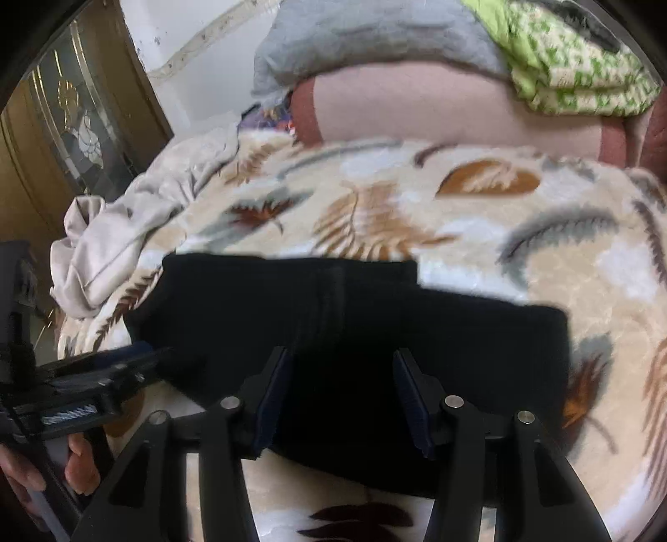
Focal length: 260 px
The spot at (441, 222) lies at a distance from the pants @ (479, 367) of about 15.5 cm.
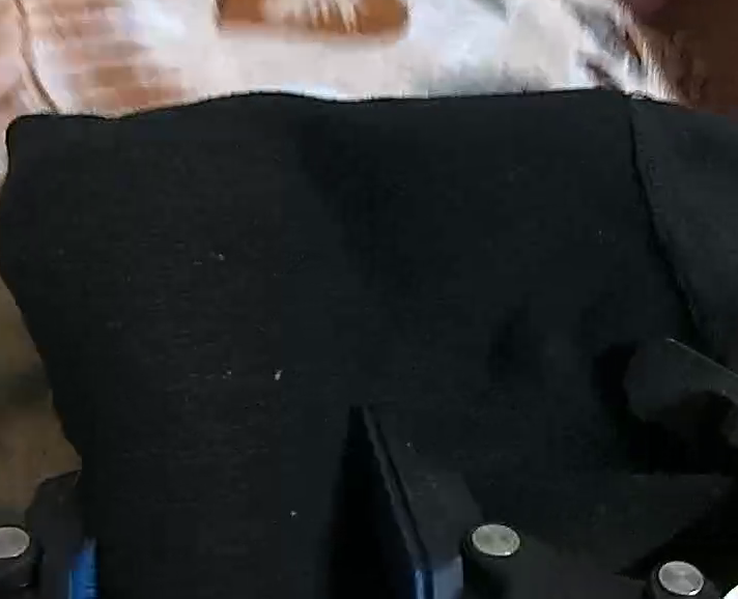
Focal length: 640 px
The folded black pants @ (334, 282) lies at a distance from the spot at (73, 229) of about 5.1 cm.
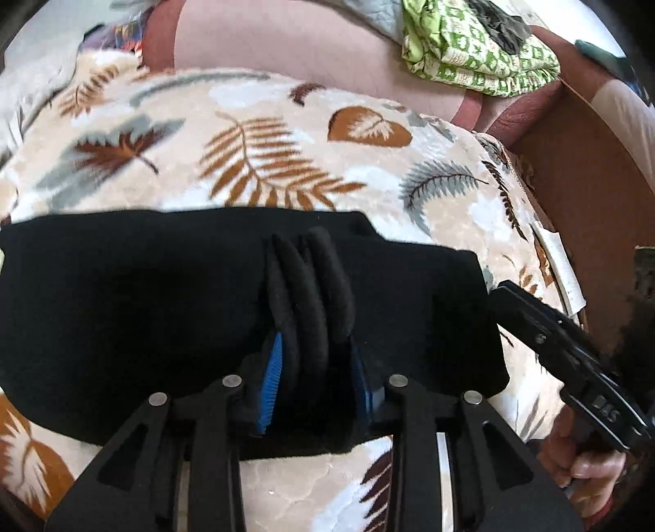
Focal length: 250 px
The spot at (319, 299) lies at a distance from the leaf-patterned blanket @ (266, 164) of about 15.4 cm.
